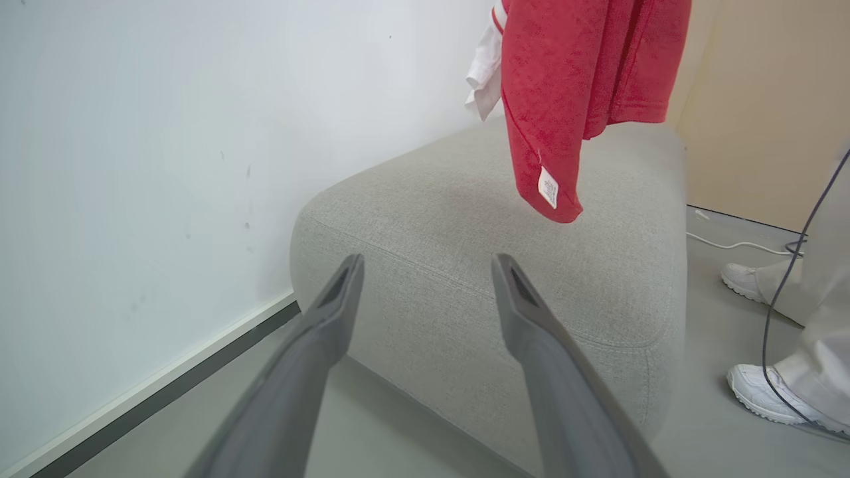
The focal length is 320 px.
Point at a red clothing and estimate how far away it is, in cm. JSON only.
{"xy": [592, 50], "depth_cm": 24.1}
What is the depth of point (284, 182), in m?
0.60
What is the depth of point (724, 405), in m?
0.60
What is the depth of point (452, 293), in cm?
37.2
